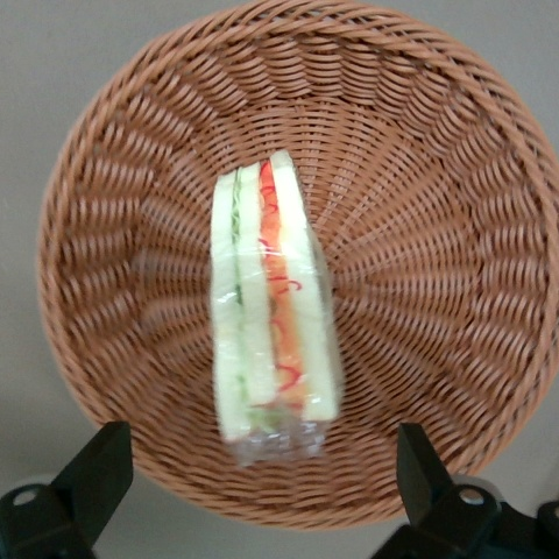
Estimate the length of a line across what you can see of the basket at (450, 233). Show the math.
Actual size ~ 28.6 cm
Edges: (124, 68), (494, 455)
Size in the image = sqrt((494 - 124)**2 + (455 - 68)**2) = 535 px
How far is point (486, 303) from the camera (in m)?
0.275
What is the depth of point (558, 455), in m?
0.315
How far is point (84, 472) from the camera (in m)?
0.116
